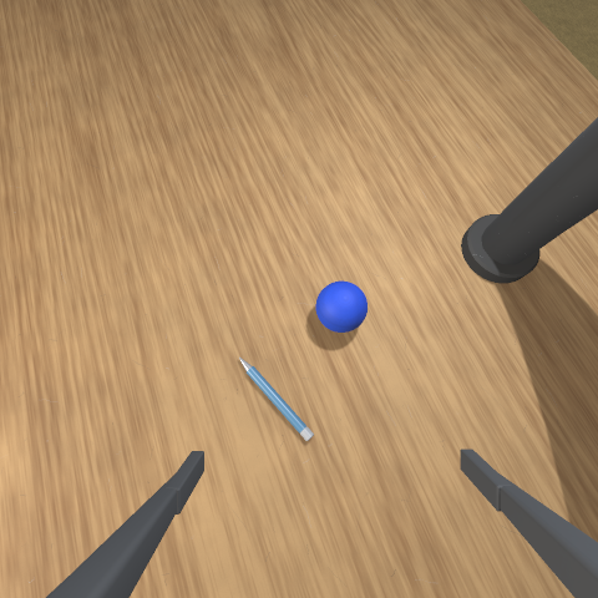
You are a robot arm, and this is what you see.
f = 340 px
<question>Robot: what's my move to the ball at (341, 307) in my own frame, on all axes in millimetres?</question>
<answer>27 millimeters right, 50 millimeters up and 216 millimeters forward</answer>
<question>The pen at (278, 401), left or right of the fingertips, and how much in millimetres?</question>
<answer>39 millimeters left</answer>
<question>Give the distance from the end effector fingertips to pixel (97, 278). In millimetres, please.</question>
<answer>389 millimeters</answer>
